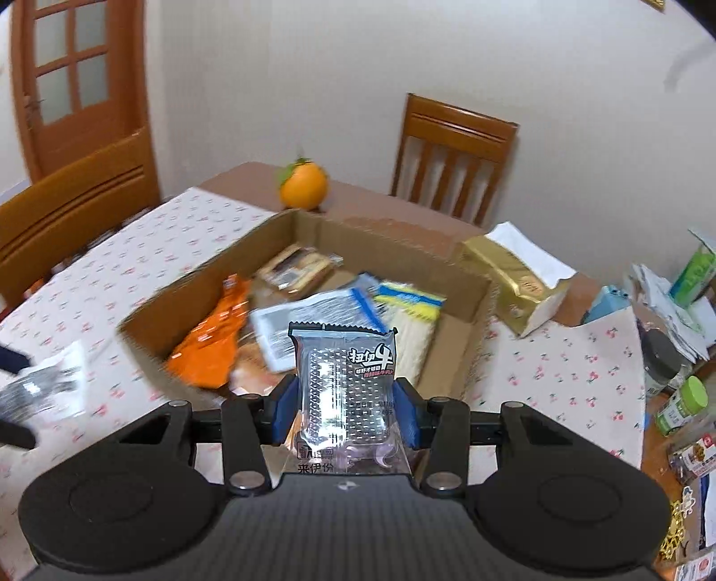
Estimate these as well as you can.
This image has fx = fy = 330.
In this image, the depth of the spot at (407,133) is roughly 40.0 inches.
The camera is separated from the spot at (453,379) by 11.7 inches.
In this photo, of the spot at (216,285) and the spot at (85,236), the one closer to the camera is the spot at (216,285).
In this image, the depth of the spot at (258,109) is roughly 50.3 inches.
The spot at (415,271) is at a depth of 14.0 inches.
